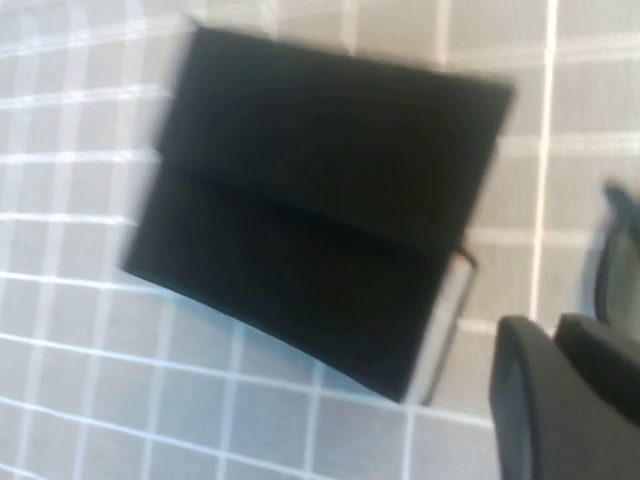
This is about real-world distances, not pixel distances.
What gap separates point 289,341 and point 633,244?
150mm

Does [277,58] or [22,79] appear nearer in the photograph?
[277,58]

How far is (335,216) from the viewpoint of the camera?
0.268 metres

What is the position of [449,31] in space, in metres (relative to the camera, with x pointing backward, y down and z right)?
(-0.295, -0.105, 0.067)

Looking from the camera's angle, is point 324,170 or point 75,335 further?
point 75,335

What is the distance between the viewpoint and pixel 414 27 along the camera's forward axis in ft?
0.992

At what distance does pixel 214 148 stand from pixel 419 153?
0.353ft

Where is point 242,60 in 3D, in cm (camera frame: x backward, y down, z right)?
(-30.3, -9.4, -3.5)

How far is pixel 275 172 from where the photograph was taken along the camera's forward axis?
28.5cm

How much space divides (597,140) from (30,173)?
1.143 ft

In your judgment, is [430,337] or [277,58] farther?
[277,58]

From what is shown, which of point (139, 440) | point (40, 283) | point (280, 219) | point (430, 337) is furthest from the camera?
point (40, 283)

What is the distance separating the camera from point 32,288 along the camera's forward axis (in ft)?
1.294

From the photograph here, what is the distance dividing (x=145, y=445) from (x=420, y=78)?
9.48 inches

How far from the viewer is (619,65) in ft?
0.846

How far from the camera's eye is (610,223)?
252 mm

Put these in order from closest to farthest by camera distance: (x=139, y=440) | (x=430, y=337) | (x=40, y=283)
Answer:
(x=430, y=337) → (x=139, y=440) → (x=40, y=283)

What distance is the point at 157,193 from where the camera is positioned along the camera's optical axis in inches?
12.57

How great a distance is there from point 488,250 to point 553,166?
0.150 ft

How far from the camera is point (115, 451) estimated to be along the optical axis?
343mm

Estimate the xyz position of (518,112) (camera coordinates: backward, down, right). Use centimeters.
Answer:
(-27.5, -6.1, 9.4)

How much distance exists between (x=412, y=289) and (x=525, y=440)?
0.571ft

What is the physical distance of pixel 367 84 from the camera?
0.268 meters
